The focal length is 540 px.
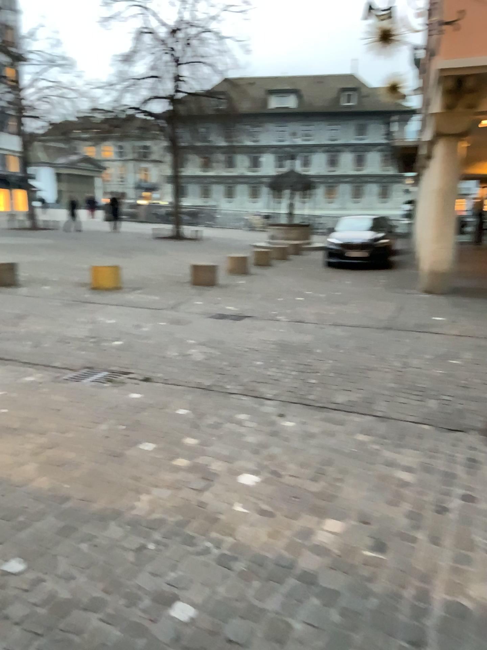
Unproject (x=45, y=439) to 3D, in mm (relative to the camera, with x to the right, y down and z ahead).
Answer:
(-1183, 729, 3262)

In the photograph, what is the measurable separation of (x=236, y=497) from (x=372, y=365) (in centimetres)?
257

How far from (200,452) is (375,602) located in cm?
142

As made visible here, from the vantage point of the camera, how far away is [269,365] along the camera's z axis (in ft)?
16.0

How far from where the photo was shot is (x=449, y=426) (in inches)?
141

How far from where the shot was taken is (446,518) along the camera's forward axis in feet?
8.14

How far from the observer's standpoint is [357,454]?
10.3 feet

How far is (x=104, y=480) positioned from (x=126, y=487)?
149 mm

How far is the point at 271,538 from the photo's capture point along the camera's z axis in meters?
2.28

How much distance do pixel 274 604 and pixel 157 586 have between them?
0.42 metres

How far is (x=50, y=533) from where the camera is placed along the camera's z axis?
229 centimetres

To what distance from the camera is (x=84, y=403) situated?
3904 mm

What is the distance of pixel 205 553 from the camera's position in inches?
85.0

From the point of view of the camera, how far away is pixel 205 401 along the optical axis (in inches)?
158

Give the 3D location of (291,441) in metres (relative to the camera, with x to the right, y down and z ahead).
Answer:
(0.30, 0.75, 3.29)

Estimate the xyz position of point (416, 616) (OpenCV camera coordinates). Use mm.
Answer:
(593, 1021, 1853)

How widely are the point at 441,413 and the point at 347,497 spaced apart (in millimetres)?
1474

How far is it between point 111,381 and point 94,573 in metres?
2.50
